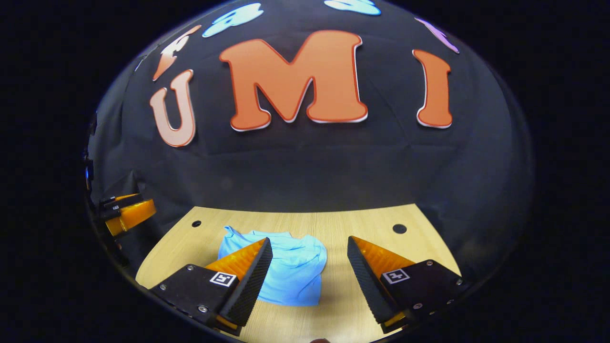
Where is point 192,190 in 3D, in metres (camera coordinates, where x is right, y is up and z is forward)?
(-0.495, -0.076, 0.527)

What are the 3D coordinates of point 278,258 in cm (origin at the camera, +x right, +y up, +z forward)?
(-7.4, -25.6, 35.1)

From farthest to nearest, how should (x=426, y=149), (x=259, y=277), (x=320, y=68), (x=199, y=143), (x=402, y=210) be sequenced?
(x=402, y=210) → (x=199, y=143) → (x=426, y=149) → (x=320, y=68) → (x=259, y=277)

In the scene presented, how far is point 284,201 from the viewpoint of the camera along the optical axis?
526 mm

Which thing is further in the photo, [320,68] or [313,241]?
[313,241]

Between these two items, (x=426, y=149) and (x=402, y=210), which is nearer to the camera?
(x=426, y=149)

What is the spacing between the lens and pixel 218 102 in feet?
1.043

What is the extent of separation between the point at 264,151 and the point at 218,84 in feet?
0.864

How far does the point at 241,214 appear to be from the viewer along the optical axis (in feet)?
1.932

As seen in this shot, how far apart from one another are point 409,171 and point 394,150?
4.29 inches

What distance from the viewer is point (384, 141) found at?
0.354 m

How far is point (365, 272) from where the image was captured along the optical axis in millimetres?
81

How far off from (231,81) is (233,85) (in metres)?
0.018

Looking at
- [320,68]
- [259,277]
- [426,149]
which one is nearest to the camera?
[259,277]

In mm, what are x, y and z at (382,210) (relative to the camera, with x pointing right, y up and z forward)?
(288, -151, 511)

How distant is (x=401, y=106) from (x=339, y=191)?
0.340 m

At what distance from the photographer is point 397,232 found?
388 mm

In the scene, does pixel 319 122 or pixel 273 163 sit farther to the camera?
pixel 273 163

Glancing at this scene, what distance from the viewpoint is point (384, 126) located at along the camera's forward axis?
12.96 inches

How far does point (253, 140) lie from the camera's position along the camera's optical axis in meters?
0.381

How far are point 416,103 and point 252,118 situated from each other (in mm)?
431

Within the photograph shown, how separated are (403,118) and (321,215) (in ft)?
1.484

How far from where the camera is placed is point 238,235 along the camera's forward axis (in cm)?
44.6
